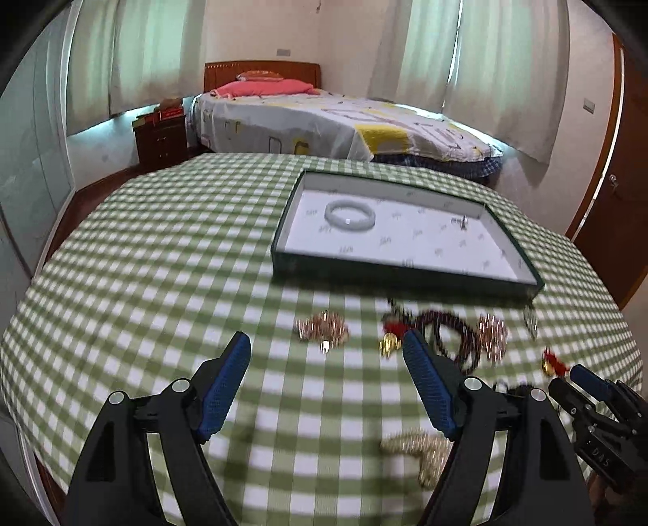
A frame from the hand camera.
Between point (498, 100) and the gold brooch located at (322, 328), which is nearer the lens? The gold brooch located at (322, 328).
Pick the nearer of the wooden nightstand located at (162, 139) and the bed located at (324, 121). The bed.
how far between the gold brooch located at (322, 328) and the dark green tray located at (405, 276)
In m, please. 0.090 metres.
